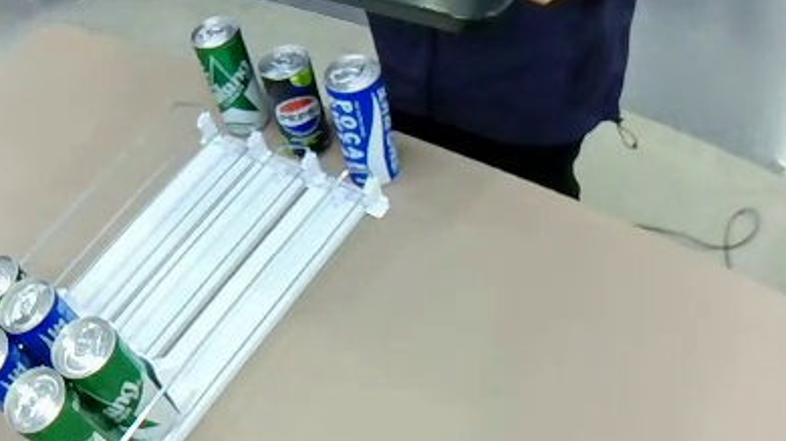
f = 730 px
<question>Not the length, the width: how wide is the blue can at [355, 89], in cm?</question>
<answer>5.2</answer>
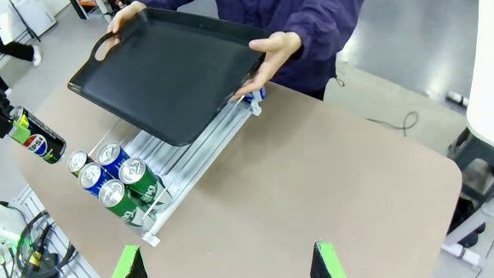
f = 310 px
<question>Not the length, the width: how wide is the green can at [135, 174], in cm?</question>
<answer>4.6</answer>
